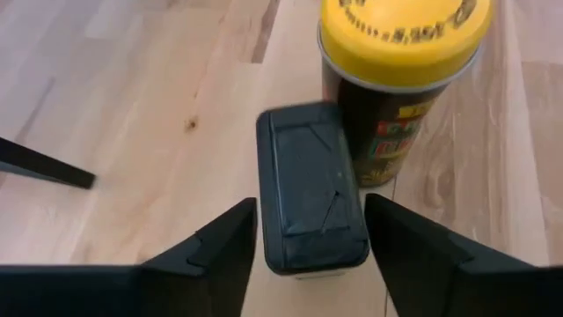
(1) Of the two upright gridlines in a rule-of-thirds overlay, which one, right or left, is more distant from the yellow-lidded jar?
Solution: left
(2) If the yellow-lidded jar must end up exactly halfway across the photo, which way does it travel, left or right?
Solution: left
